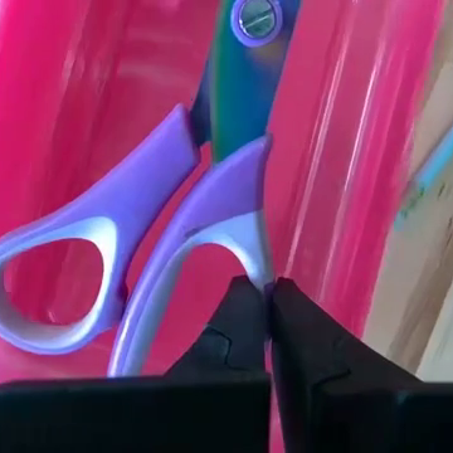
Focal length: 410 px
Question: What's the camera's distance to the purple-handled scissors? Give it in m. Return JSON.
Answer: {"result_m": 0.104}

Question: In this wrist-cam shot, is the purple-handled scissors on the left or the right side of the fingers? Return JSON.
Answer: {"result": "left"}

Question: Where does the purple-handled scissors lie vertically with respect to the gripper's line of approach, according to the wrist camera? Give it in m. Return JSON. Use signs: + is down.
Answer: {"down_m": -0.023}

